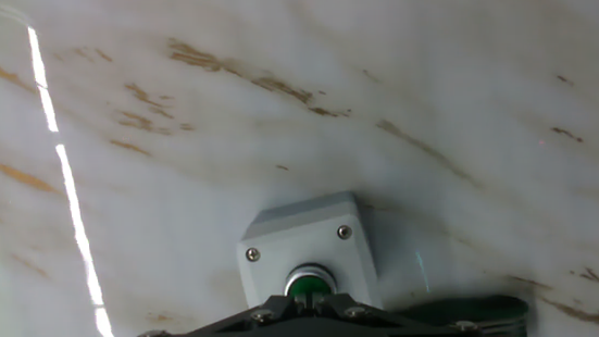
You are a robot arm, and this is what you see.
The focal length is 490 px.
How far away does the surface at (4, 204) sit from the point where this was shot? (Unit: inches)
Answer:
13.4in
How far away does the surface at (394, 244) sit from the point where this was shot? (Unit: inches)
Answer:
12.8in
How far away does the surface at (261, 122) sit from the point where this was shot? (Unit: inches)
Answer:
12.7in
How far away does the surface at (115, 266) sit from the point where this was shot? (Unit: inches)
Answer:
13.4in
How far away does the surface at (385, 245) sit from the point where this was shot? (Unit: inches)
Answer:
12.8in
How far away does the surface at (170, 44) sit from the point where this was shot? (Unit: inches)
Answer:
12.6in
